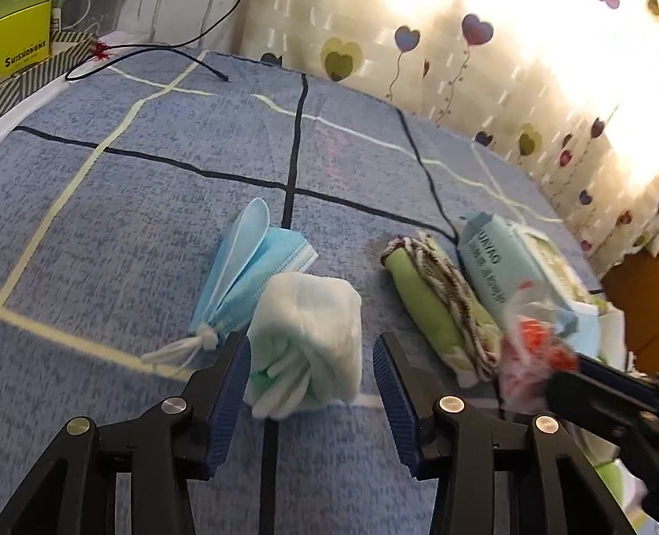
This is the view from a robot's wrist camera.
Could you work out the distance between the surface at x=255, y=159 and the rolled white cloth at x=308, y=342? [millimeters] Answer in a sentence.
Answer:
The vector from the surface at x=255, y=159 to the rolled white cloth at x=308, y=342 has a length of 192mm.
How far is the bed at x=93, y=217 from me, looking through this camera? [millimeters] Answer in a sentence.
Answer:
The camera depth at the bed at x=93, y=217 is 174mm.
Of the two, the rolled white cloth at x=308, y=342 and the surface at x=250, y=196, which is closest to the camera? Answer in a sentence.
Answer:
Between the rolled white cloth at x=308, y=342 and the surface at x=250, y=196, the one closer to the camera is the rolled white cloth at x=308, y=342.
